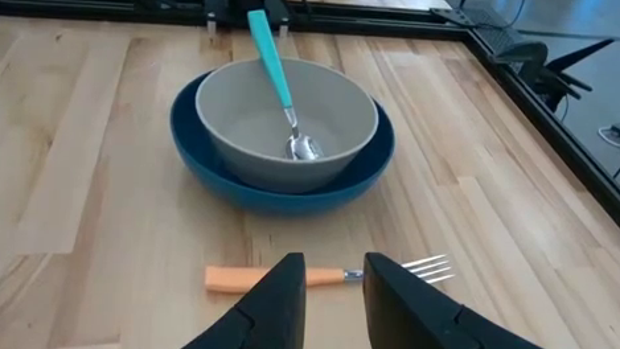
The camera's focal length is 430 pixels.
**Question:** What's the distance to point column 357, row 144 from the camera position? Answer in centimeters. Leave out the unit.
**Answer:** 37.1

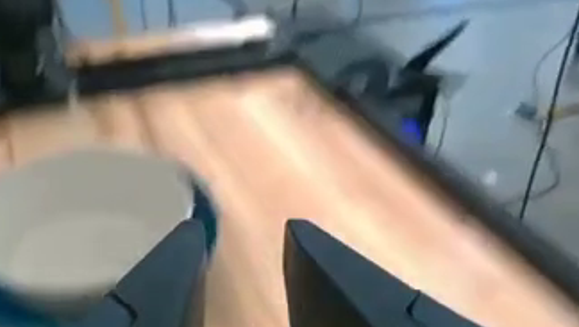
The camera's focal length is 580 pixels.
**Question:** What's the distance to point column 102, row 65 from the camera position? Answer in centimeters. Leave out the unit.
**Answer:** 74.8

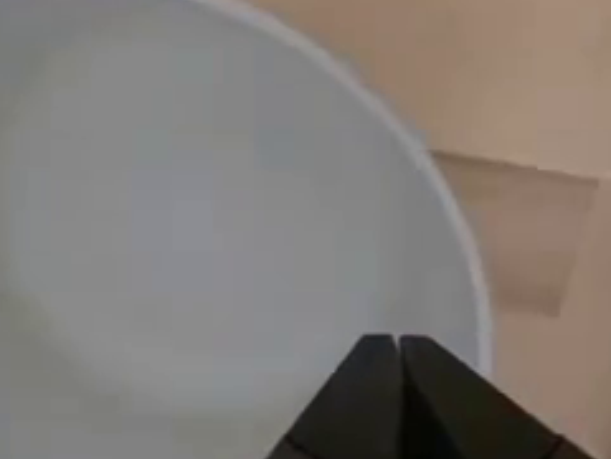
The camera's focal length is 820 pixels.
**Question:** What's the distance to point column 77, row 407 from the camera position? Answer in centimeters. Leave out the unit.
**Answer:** 27.1

